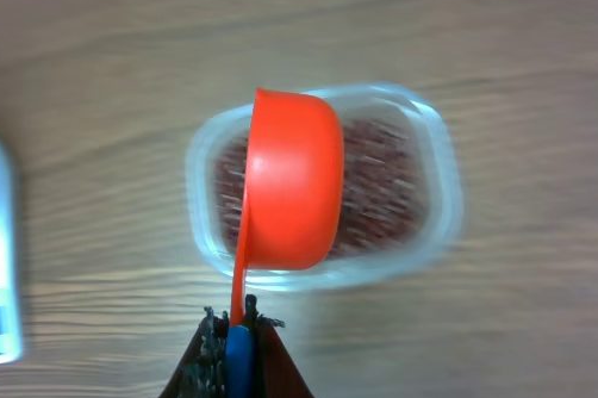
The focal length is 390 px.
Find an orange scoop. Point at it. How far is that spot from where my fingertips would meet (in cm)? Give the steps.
Where the fingertips would meet: pixel (247, 339), depth ≈ 9.5 cm
Orange scoop: pixel (294, 155), depth ≈ 10.3 cm
Ahead = object depth - fingertip depth = 10.3 - 9.5 = 0.8 cm
Right of the fingertips ≈ 1.3 cm
Down from the fingertips ≈ -4.6 cm
Straight-line distance = sqrt(ahead^2 + right^2 + down^2) = sqrt(0.8^2 + 1.3^2 + (-4.6)^2) = 4.8 cm
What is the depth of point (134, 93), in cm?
34.8
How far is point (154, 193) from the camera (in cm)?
33.0
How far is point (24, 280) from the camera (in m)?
0.338
